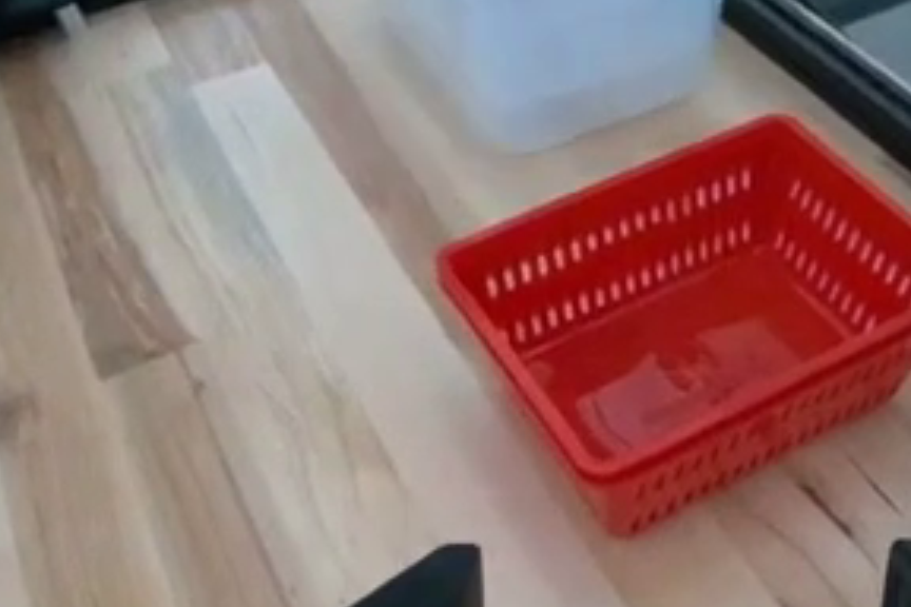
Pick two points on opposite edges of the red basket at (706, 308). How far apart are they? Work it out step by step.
Physical size ~ 11.9 cm
Edge pixels: (648, 164), (794, 445)
Apparent size = sqrt((794 - 648)**2 + (445 - 164)**2) = 317 px
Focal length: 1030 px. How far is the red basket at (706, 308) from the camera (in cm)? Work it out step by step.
Distance from the camera = focal length * physical size / apparent size = 1030 * 11.9 / 317 = 38.7 cm
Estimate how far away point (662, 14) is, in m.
0.479
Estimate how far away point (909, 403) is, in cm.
39.1
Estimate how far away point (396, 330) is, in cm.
42.6
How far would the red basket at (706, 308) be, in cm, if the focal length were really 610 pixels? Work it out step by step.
Distance from the camera = focal length * physical size / apparent size = 610 * 11.9 / 317 = 22.9 cm
